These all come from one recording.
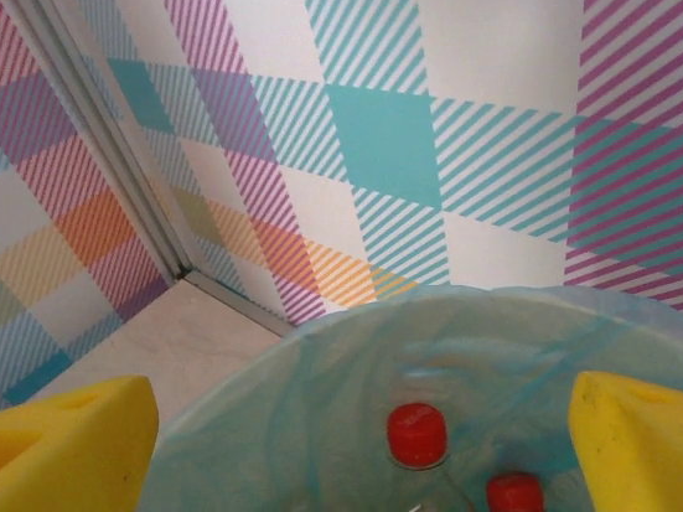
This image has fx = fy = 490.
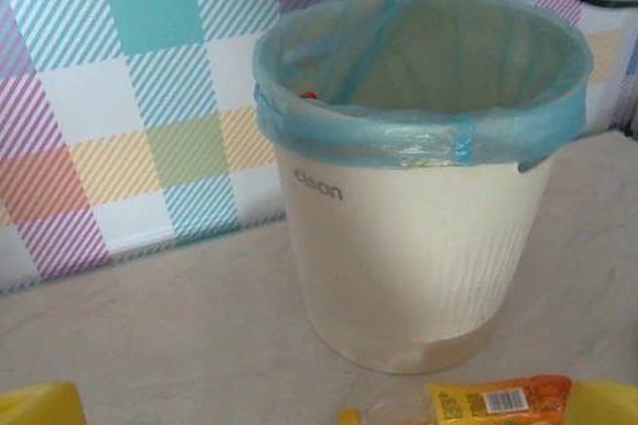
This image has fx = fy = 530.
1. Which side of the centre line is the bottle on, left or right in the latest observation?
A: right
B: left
A
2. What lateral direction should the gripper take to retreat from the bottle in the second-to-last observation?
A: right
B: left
B
